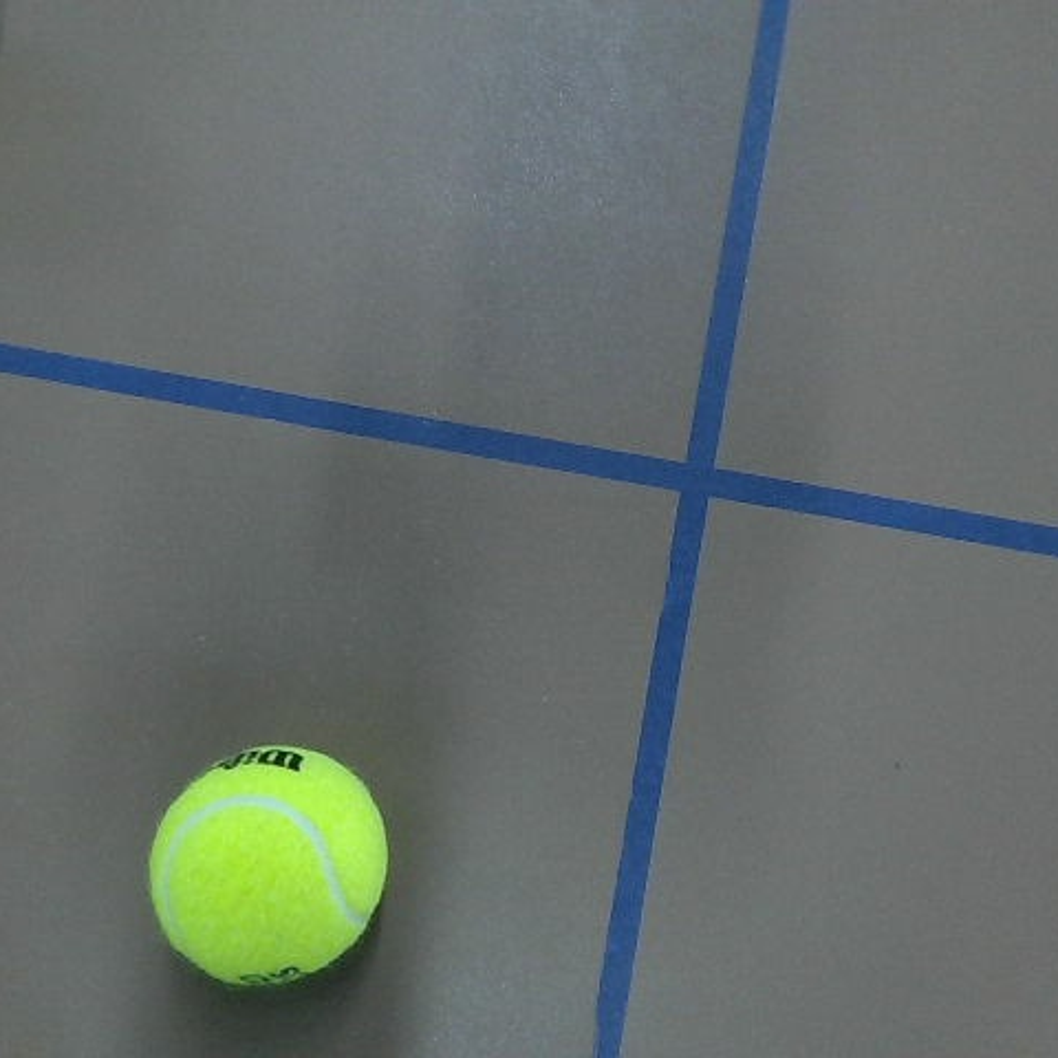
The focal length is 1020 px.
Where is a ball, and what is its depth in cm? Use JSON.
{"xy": [270, 858], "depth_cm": 28.1}
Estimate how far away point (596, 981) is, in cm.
33.9
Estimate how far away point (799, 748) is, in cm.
34.5
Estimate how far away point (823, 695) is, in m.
0.347
